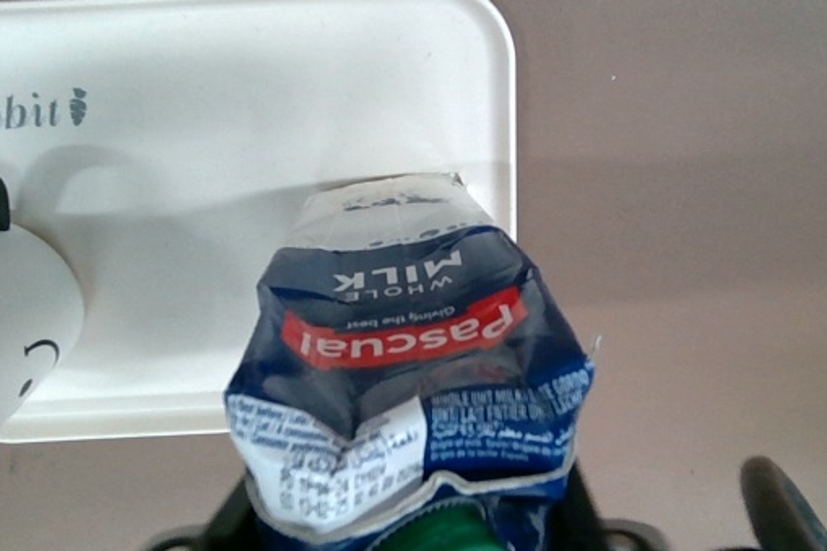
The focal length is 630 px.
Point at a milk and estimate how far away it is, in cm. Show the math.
Pixel: (410, 394)
Opposite edges: (225, 405), (580, 405)
Apparent size = 580 − 225 = 355 px
True size ≈ 6.8 cm
Distance = focal length × true size ÷ apparent size = 630 × 6.8 ÷ 355 = 12.1 cm
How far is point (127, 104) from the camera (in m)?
0.272
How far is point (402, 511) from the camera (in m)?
0.114
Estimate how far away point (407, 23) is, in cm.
26.2
